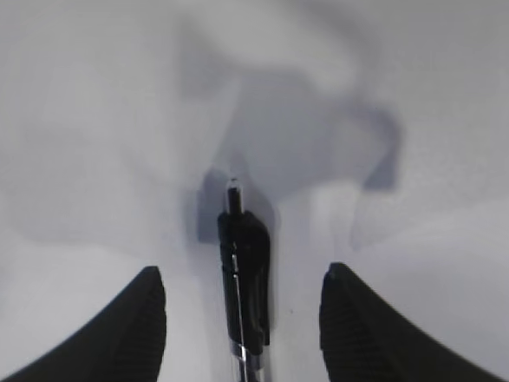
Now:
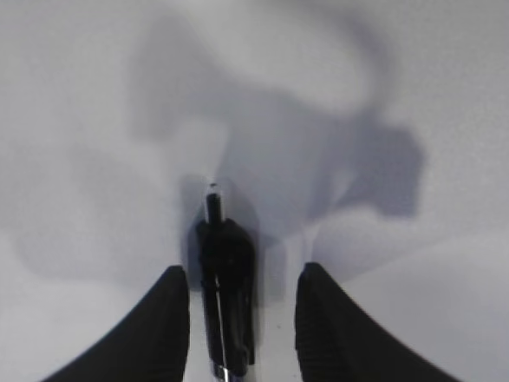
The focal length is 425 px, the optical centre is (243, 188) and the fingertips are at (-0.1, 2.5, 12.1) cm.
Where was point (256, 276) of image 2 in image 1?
[271, 264]
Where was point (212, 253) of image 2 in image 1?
[231, 241]
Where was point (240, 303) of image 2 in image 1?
[257, 287]
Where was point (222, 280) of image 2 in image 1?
[240, 266]
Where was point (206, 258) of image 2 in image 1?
[227, 245]
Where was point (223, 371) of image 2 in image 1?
[241, 349]
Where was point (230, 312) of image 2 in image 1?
[248, 296]
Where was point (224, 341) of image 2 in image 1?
[242, 322]
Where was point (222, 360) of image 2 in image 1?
[240, 339]
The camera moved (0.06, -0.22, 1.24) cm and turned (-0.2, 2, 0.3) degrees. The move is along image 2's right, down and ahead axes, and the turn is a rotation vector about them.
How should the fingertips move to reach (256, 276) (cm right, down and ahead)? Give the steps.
In image 1: (271, 264)
Lens distortion: small
With the camera's turn undone = (271, 264) rotated by (0.2, -2, -0.3) degrees = (257, 262)
Disparity in y = 262 - 276 = -14 px
Pixels from centre = 262 - 188 = 74 px
Depth = (focal length * move down - pixels from centre * move ahead) / disparity = (425 * (-0.22) - 74 * 1.24) / (-14) = (-93.5 - 91.76) / (-14) = -185.26 / (-14) = 13.2 cm
Right of the camera = (x - centre x) * depth / focal length = (256 - 243) * 13.2 / 425 = 0.4 cm
Down from the camera = (y - centre y) * depth / focal length = (276 - 188) * 13.2 / 425 = 2.7 cm
Offset = (right, down, depth) - fingertips = (0.4, 2.7, 13.2) - (-0.1, 2.5, 12.1) = (0.5, 0.2, 1.1) cm
Between the fingers? maybe
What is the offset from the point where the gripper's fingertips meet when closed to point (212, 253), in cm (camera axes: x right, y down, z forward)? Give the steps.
In image 1: (231, 241)
Lens distortion: small
With the camera's turn undone = (231, 241) rotated by (0.2, -2, -0.3) degrees = (216, 240)
Disparity in y = 240 - 253 = -13 px
Pixels from centre = 240 - 188 = 52 px
Depth = (focal length * move down - pixels from centre * move ahead) / disparity = (425 * (-0.22) - 52 * 1.24) / (-13) = (-93.5 - 64.48) / (-13) = -157.98 / (-13) = 12.2 cm
Right of the camera = (x - centre x) * depth / focal length = (212 - 243) * 12.2 / 425 = -0.9 cm
Down from the camera = (y - centre y) * depth / focal length = (253 - 188) * 12.2 / 425 = 1.9 cm
Offset = (right, down, depth) - fingertips = (-0.9, 1.9, 12.2) - (-0.1, 2.5, 12.1) = (-0.8, -0.6, 0.1) cm
Between the fingers? yes
